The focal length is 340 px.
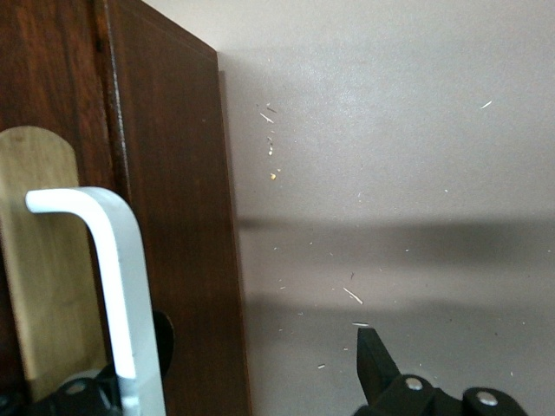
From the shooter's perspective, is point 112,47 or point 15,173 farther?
point 112,47

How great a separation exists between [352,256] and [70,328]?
0.175 metres

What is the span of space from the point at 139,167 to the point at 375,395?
0.453 feet

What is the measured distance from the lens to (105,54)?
143 mm

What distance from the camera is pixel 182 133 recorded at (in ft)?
0.637

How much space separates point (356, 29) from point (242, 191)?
0.135m

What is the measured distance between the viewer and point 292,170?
24.2 centimetres

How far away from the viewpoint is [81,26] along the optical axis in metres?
0.133

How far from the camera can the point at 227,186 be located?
25.2 cm

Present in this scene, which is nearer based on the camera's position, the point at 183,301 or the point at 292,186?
the point at 183,301

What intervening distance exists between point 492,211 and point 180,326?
0.659ft

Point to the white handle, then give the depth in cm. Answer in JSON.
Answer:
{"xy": [117, 287], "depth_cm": 10.4}

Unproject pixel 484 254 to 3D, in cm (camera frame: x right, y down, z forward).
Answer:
(13.2, 2.7, 21.5)

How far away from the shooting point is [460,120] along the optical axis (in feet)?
0.681

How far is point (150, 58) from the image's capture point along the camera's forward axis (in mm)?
168

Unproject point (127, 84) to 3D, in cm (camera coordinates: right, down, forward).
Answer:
(-6.9, -5.8, 15.1)

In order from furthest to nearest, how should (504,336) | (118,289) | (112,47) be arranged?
(504,336)
(112,47)
(118,289)

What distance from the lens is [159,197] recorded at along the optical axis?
6.78 inches
